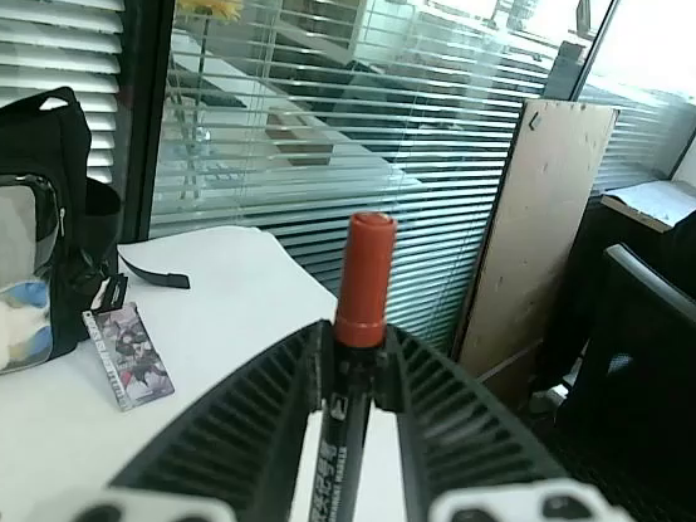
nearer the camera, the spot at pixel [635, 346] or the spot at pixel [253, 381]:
the spot at pixel [253, 381]
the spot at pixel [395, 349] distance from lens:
12 cm
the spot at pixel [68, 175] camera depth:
50 cm
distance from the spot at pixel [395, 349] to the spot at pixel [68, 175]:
46 cm
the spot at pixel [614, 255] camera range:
62 cm
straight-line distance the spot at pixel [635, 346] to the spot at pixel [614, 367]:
5 cm
